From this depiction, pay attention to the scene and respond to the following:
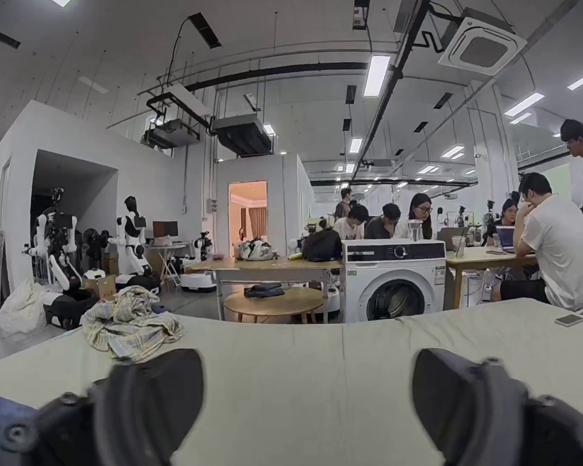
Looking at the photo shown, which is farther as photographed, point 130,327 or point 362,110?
point 362,110

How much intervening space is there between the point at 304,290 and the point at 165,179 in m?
5.135

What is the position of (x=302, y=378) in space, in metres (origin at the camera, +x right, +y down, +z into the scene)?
(0.021, 0.339, 0.485)

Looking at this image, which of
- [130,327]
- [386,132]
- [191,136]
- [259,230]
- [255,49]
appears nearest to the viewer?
[130,327]

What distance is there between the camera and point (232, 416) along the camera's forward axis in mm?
345

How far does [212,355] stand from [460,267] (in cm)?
128.4

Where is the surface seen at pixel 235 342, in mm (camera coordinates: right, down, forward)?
(-182, 348, 691)

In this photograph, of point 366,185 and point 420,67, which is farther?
point 366,185

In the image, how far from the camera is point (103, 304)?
0.650 meters

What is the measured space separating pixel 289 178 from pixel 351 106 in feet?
11.213

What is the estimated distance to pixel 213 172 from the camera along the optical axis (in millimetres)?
6307

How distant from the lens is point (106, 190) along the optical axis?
3.952 meters

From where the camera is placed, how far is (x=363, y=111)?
23.387 ft

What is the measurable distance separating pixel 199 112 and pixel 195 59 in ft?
6.087

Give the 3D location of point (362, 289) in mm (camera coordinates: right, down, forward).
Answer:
(378, 305, 1205)

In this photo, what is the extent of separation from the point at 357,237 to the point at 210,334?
7.757 ft

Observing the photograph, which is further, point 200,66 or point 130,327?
point 200,66

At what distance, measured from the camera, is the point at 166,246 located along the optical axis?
159.89 inches

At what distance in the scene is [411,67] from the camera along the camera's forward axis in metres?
4.588

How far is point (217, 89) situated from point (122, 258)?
4.961m

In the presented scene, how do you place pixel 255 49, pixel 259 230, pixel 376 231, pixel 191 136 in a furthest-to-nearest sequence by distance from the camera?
pixel 259 230 → pixel 191 136 → pixel 255 49 → pixel 376 231

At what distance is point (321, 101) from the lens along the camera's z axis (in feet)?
22.332

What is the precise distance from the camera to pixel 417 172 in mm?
7738
